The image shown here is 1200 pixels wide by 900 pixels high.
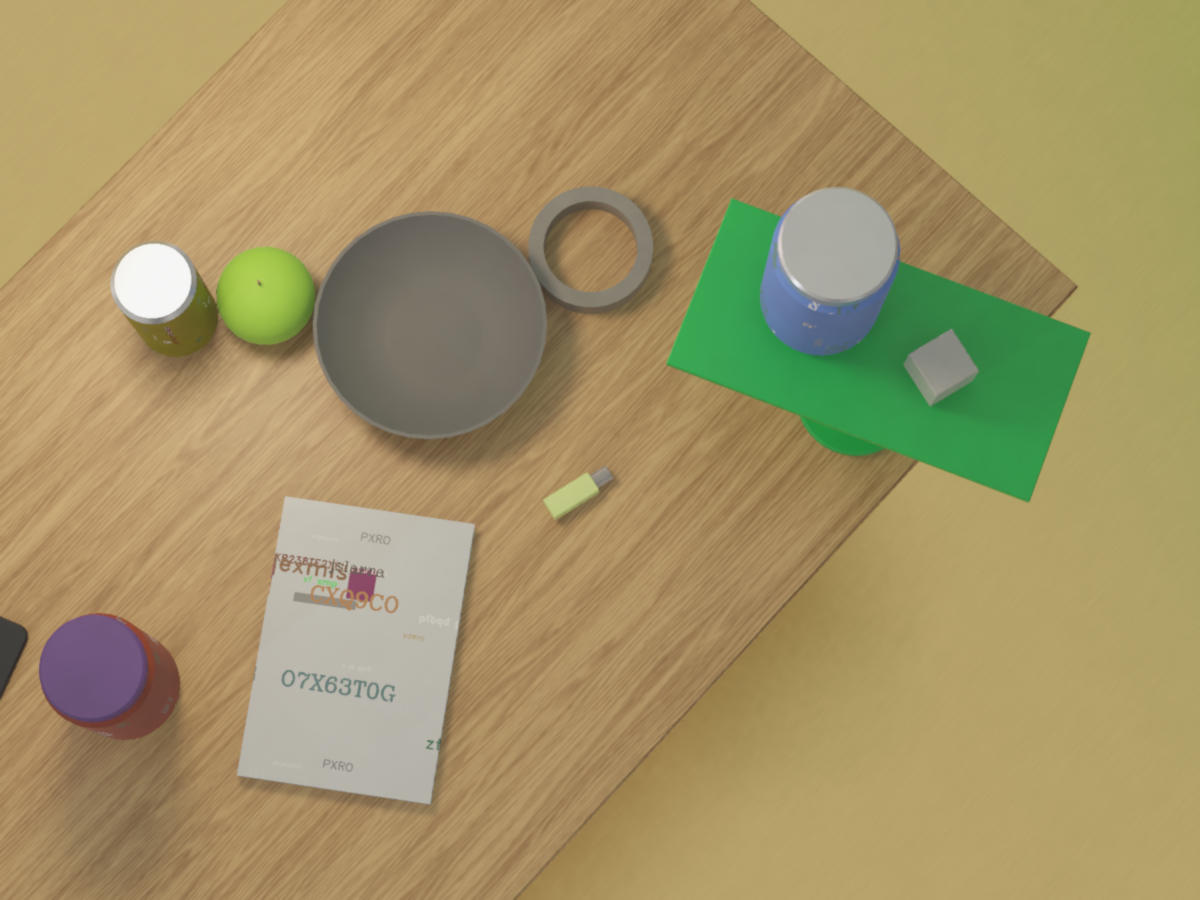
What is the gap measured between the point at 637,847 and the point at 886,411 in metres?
1.01

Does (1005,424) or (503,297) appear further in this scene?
(503,297)

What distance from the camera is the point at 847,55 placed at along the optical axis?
9.619 ft

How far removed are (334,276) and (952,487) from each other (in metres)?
1.01

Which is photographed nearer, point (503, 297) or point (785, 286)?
point (785, 286)

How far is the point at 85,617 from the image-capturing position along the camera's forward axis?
189.4 centimetres

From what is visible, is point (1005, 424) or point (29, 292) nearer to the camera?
point (1005, 424)

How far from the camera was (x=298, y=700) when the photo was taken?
2016mm

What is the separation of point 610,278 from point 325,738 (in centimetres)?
43.6

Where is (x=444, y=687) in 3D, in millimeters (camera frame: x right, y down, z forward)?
(-122, 186, 2018)

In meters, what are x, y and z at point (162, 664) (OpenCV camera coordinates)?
(-0.331, 0.162, 1.947)

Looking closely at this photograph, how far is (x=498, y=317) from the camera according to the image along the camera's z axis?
2.08m

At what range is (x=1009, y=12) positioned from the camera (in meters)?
2.94

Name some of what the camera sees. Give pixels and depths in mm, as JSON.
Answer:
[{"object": "plug", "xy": [576, 492], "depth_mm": 2045}]

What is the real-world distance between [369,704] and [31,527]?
0.31 metres

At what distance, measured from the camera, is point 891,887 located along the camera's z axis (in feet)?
9.05

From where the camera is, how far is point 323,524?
6.701 feet

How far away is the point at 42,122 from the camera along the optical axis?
2.92 m
